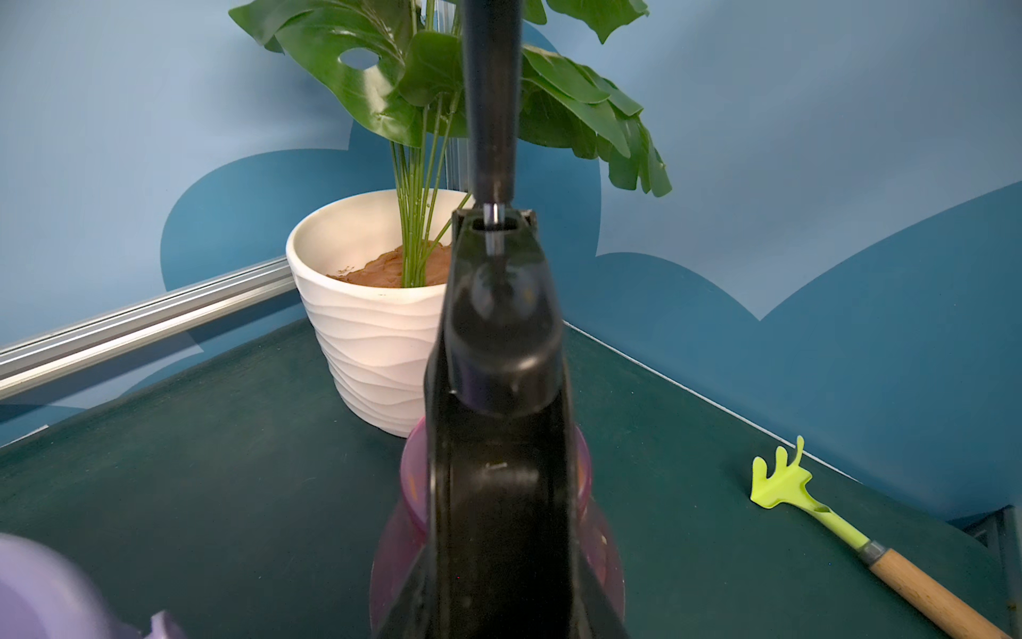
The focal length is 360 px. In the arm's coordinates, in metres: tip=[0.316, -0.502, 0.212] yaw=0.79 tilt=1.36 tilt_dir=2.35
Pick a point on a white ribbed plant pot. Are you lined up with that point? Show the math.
White ribbed plant pot: pixel (374, 325)
Spot straight below the gripper: below the image
Offset right in the image ≈ -0.084 m
Offset up in the image ≈ 0.153 m
Image right, in the arm's axes = (cos(yaw), sin(yaw)) = (cos(0.79), sin(0.79)) = (0.704, 0.710)
Image up, in the arm's axes = (-sin(yaw), cos(yaw)) = (-0.710, 0.704)
Move = offset right * image right + offset up * image up = -0.084 * (0.704, 0.710) + 0.153 * (-0.710, 0.704) = (-0.168, 0.048) m
New position = tip + move = (0.316, -0.502) + (-0.168, 0.048) = (0.148, -0.454) m
Distance to move = sqrt((-0.168)^2 + 0.048^2) = 0.175 m
Lined up (within 0.02 m)? 0.175 >= 0.02, so no
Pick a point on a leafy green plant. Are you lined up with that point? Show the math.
Leafy green plant: pixel (402, 96)
Spot straight below the gripper: below the image
Offset right in the image ≈ -0.068 m
Offset up in the image ≈ 0.229 m
Image right, in the arm's axes = (cos(yaw), sin(yaw)) = (cos(0.79), sin(0.79)) = (0.704, 0.710)
Image up, in the arm's axes = (-sin(yaw), cos(yaw)) = (-0.710, 0.704)
Move = offset right * image right + offset up * image up = -0.068 * (0.704, 0.710) + 0.229 * (-0.710, 0.704) = (-0.210, 0.113) m
New position = tip + move = (0.316, -0.502) + (-0.210, 0.113) = (0.106, -0.389) m
Distance to move = sqrt((-0.210)^2 + 0.113^2) = 0.238 m
Lined up (within 0.02 m)? 0.238 >= 0.02, so no
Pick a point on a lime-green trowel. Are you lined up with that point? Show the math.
Lime-green trowel: pixel (779, 489)
Spot straight below the gripper: below the image
Offset right in the image ≈ 0.252 m
Offset up in the image ≈ 0.125 m
Image right, in the arm's axes = (cos(yaw), sin(yaw)) = (cos(0.79), sin(0.79)) = (0.704, 0.710)
Image up, in the arm's axes = (-sin(yaw), cos(yaw)) = (-0.710, 0.704)
Move = offset right * image right + offset up * image up = 0.252 * (0.704, 0.710) + 0.125 * (-0.710, 0.704) = (0.089, 0.267) m
New position = tip + move = (0.316, -0.502) + (0.089, 0.267) = (0.405, -0.235) m
Distance to move = sqrt(0.089^2 + 0.267^2) = 0.281 m
Lined up (within 0.02 m)? 0.281 >= 0.02, so no
